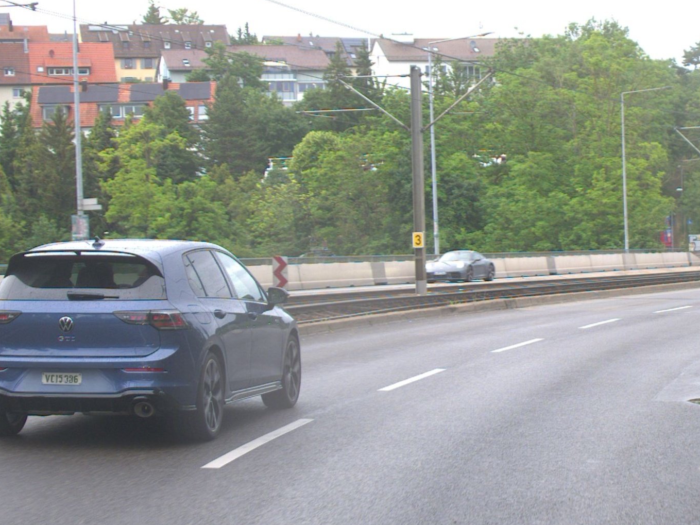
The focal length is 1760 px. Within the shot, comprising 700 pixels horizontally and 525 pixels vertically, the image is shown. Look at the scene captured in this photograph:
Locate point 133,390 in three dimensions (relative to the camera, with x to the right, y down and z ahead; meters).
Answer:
(-1.41, 0.83, 11.54)

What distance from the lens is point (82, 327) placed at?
1158 centimetres

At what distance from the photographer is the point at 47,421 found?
11.7m

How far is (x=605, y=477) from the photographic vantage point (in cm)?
1106

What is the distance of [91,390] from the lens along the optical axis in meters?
11.6

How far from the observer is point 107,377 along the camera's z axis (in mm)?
11582

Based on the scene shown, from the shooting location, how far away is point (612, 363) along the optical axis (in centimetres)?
2037

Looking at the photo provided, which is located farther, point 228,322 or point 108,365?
point 228,322

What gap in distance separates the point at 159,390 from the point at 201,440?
73 cm

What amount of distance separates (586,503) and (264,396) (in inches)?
171

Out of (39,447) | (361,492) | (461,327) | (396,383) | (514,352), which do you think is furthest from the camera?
(461,327)

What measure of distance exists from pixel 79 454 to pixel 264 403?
2765mm

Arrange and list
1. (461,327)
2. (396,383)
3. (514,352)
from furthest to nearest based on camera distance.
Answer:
(461,327), (514,352), (396,383)

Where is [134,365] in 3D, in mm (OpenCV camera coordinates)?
(-1410, 670, 11569)

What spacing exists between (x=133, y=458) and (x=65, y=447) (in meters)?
0.69

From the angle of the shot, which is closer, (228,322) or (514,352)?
(228,322)

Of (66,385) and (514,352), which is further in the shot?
(514,352)

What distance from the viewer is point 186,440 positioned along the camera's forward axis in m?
12.0

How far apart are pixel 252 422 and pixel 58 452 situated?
269 cm

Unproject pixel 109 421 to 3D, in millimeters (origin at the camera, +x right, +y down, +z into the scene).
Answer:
(-1570, 1032, 11584)

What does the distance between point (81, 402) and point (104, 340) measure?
16.8 inches

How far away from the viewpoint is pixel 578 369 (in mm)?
19684

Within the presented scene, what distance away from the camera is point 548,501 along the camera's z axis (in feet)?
32.9
